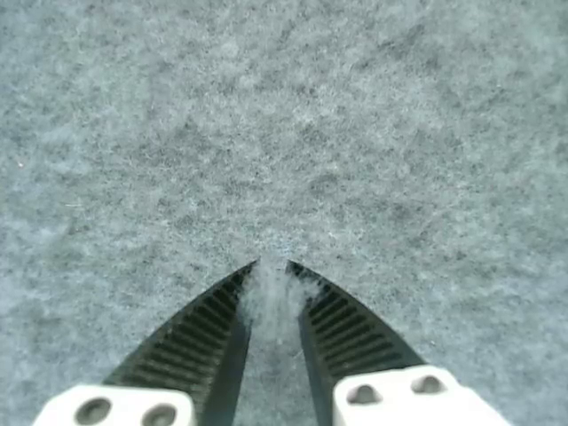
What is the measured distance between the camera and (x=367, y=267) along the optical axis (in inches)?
5.28

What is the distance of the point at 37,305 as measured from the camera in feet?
0.461

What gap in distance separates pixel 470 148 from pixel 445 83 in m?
0.024

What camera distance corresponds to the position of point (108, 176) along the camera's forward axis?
14.3 cm

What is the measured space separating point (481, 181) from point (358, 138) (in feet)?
0.142

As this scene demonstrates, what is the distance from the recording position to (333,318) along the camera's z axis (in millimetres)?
105

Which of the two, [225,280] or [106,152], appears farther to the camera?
[106,152]

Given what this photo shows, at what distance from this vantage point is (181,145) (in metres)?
0.142

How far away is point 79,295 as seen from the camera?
5.50 inches

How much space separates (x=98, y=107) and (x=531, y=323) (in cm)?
16.5

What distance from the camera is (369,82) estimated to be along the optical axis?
0.457 ft

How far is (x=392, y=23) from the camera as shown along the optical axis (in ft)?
0.461

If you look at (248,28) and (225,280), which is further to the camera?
(248,28)

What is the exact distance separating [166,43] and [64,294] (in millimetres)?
96

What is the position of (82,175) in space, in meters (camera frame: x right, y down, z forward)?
(-0.072, -0.013, 0.143)

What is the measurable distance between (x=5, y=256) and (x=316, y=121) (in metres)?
0.120

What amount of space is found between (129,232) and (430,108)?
0.113 meters

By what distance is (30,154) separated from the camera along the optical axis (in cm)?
14.5

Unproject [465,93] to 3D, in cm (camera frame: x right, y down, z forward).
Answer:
(6.2, -4.0, 13.7)

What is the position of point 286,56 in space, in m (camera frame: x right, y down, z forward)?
(0.001, -0.055, 0.142)
